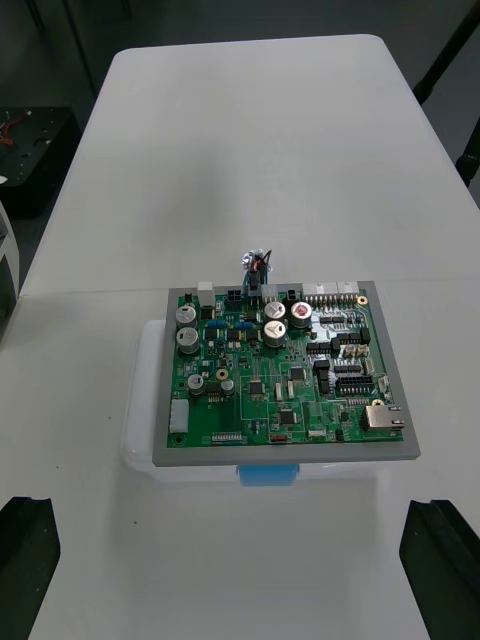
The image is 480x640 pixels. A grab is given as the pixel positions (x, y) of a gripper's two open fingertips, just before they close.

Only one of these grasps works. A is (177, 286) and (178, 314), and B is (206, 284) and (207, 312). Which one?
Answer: B

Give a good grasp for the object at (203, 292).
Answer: [[206, 274], [209, 322]]

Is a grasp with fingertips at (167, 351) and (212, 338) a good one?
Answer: Yes

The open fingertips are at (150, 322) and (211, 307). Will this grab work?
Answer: No

